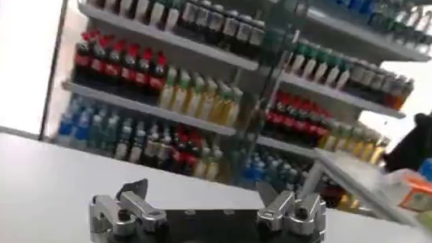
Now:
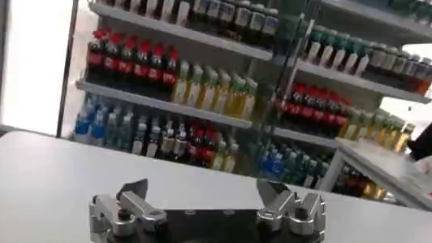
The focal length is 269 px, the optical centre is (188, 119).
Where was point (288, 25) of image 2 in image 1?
[274, 37]
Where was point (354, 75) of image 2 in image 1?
[335, 89]
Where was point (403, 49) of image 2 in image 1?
[382, 66]
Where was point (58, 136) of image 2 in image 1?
[42, 137]
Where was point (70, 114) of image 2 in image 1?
[54, 113]
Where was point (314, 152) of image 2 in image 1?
[295, 161]
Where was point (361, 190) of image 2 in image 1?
[338, 200]
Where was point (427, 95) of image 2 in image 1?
[401, 111]
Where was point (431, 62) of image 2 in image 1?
[406, 79]
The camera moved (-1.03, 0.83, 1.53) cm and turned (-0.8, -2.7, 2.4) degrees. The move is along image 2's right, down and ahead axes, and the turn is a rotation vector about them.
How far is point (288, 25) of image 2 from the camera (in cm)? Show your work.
In image 1: (274, 37)
Lens distortion: small
With the camera's turn undone = (274, 37) rotated by (0.8, 2.7, -2.4) degrees = (285, 28)
Disparity in x = 285 − 288 = -3 px, too small to triangulate
Depth by eye ≈ 122.4 cm
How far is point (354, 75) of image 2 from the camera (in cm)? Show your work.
In image 1: (335, 89)
Lens distortion: small
With the camera's turn undone = (335, 89) rotated by (0.8, 2.7, -2.4) degrees = (351, 78)
Disparity in x = 351 − 354 = -3 px, too small to triangulate
Depth by eye ≈ 138.1 cm
